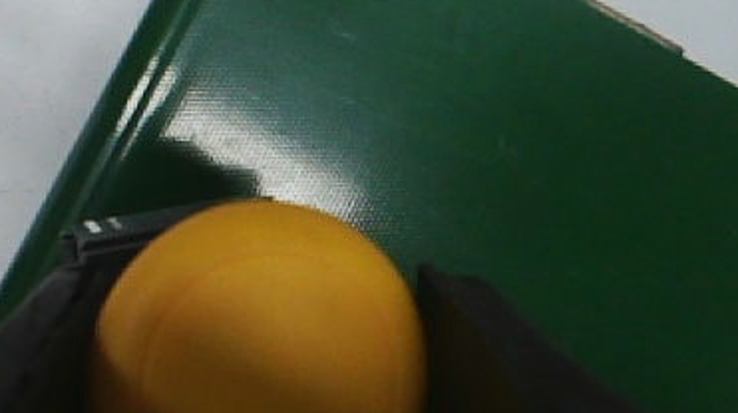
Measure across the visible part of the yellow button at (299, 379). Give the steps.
Real span ≈ 3.7 cm
Edge pixels: (92, 379), (422, 379)
Apparent span = 422 - 92 = 330 px
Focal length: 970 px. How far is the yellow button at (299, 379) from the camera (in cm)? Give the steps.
Depth = focal length * real span / apparent span = 970 * 3.7 / 330 = 10.9 cm
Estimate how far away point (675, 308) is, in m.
0.222
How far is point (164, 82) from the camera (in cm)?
20.6
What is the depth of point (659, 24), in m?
0.295
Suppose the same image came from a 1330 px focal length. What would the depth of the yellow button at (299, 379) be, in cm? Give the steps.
Depth = focal length * real span / apparent span = 1330 * 3.7 / 330 = 14.9 cm
